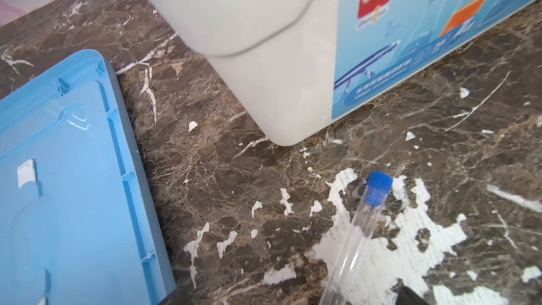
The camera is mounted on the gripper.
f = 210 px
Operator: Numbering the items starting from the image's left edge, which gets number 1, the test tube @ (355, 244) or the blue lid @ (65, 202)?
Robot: the blue lid
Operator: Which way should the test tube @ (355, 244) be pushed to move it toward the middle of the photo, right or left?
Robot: left
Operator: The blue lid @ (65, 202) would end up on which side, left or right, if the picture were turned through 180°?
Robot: right
